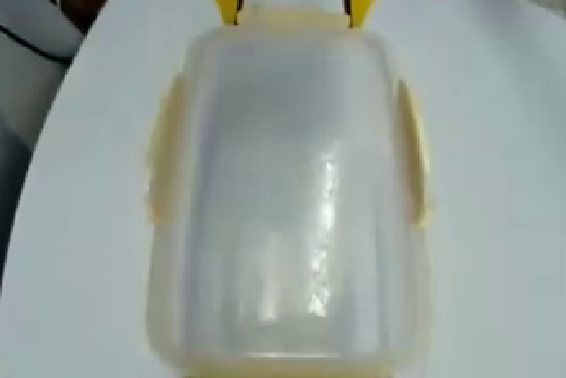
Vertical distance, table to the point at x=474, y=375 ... 0.0 cm
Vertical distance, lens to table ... 22.9 cm
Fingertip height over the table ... 9.2 cm
